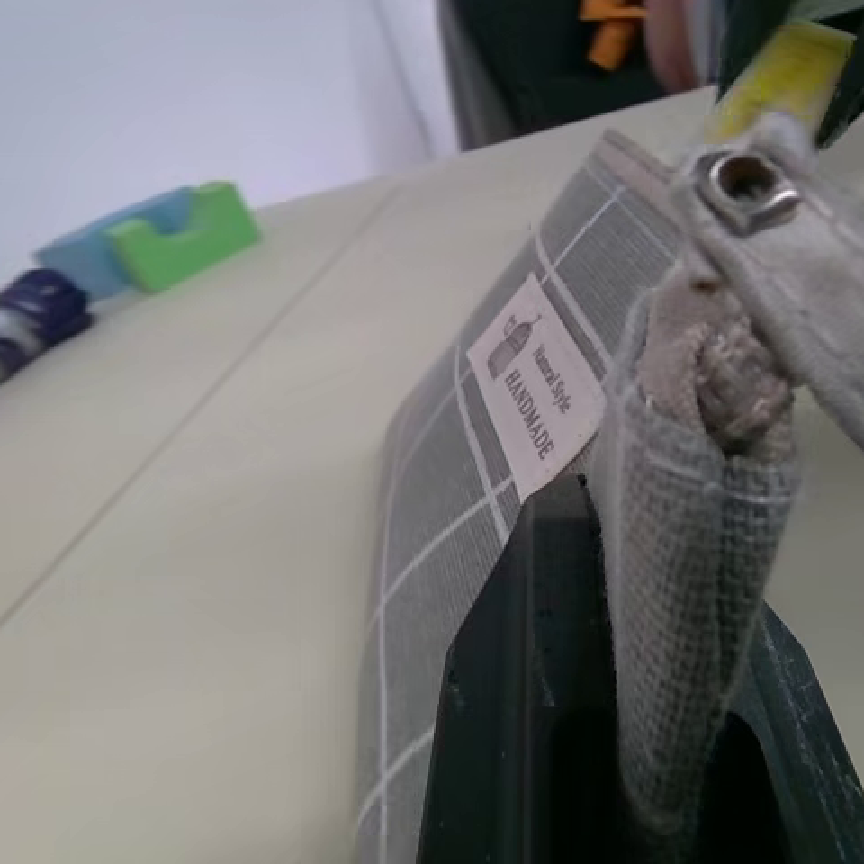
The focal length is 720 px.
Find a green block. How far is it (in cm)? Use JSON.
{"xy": [157, 260], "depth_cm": 57.7}
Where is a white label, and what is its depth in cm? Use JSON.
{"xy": [540, 391], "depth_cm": 14.5}
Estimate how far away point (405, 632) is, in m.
0.150
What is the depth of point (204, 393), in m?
0.363
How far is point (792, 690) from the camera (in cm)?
6.5
